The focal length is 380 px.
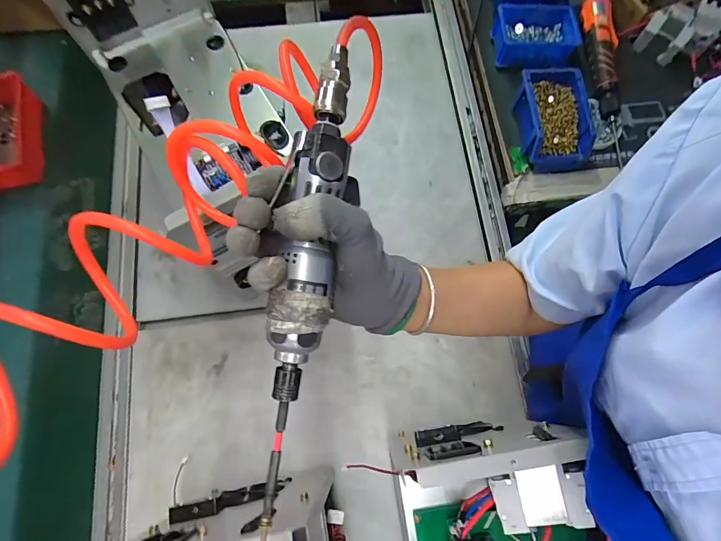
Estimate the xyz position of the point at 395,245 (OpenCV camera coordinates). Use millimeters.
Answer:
(61, -41, 656)

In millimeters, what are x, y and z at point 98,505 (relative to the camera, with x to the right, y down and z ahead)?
(-382, 345, 556)

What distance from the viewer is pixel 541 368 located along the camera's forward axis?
0.499 m

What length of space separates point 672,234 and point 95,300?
2.460 feet

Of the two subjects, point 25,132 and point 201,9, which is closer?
point 201,9

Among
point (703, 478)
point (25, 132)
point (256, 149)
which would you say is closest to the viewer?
point (703, 478)

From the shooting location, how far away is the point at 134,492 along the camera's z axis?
54.9 cm

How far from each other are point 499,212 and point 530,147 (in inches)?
4.54

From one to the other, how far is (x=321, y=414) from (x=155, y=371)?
26.6cm

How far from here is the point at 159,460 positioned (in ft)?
1.854

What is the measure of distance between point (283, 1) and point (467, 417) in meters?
1.012

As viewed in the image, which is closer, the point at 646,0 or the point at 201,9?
the point at 201,9

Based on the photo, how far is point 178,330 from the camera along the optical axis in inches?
24.06

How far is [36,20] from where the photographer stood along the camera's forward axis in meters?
0.775

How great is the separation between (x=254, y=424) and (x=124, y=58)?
1.884 feet

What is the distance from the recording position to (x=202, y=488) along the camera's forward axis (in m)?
0.551

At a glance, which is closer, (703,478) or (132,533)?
(703,478)

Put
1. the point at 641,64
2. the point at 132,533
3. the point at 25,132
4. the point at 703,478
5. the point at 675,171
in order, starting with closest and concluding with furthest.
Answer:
1. the point at 703,478
2. the point at 675,171
3. the point at 132,533
4. the point at 25,132
5. the point at 641,64

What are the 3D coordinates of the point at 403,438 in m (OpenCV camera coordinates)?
(0.063, 0.240, 0.530)

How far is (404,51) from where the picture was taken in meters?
0.771

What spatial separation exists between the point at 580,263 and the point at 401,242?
1.244 ft

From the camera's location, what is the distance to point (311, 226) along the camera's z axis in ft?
0.764

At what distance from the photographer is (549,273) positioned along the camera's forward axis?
32.4 centimetres
